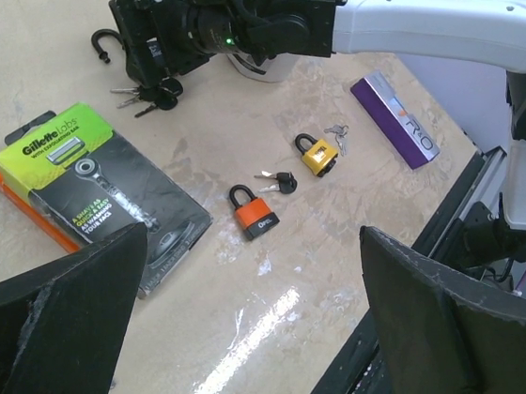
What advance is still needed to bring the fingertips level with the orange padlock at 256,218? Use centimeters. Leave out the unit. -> 18.2
